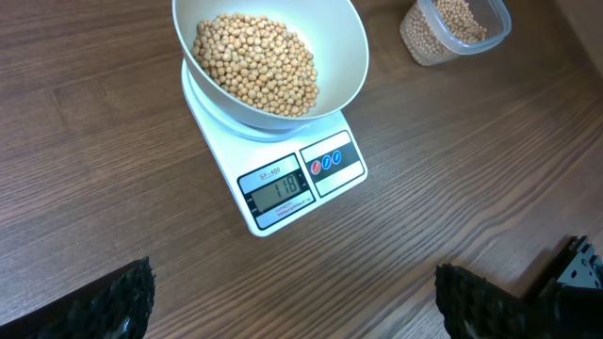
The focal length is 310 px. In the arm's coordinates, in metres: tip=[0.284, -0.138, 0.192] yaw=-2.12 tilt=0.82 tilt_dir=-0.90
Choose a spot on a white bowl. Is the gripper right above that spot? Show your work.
White bowl: pixel (325, 23)
Where the gripper would land: (223, 268)
Offset right in the image: about 0.073 m
Offset up in the image: about 0.237 m
Image right, in the arm's axes = (cos(yaw), sin(yaw)) = (cos(-2.12), sin(-2.12)) = (-0.522, -0.853)
Image up, in the arm's axes = (-sin(yaw), cos(yaw)) = (0.853, -0.522)
Move = offset right * image right + offset up * image up = 0.073 * (-0.522, -0.853) + 0.237 * (0.853, -0.522) = (0.164, -0.186) m
Goal = tip + move = (0.284, -0.138) + (0.164, -0.186) = (0.448, -0.324) m
Length of the move = sqrt(0.164^2 + (-0.186)^2) = 0.248 m
Lined up (within 0.02 m)? 0.248 >= 0.02, so no
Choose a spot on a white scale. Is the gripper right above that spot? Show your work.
White scale: pixel (289, 169)
Where the gripper would land: (223, 268)
Offset right in the image: about 0.055 m
Offset up in the image: about 0.096 m
Image right, in the arm's axes = (cos(yaw), sin(yaw)) = (cos(-2.12), sin(-2.12)) = (-0.522, -0.853)
Image up, in the arm's axes = (-sin(yaw), cos(yaw)) = (0.853, -0.522)
Move = offset right * image right + offset up * image up = 0.055 * (-0.522, -0.853) + 0.096 * (0.853, -0.522) = (0.053, -0.097) m
Goal = tip + move = (0.284, -0.138) + (0.053, -0.097) = (0.337, -0.235) m
Length of the move = sqrt(0.053^2 + (-0.097)^2) = 0.111 m
Lined up (within 0.02 m)? 0.111 >= 0.02, so no
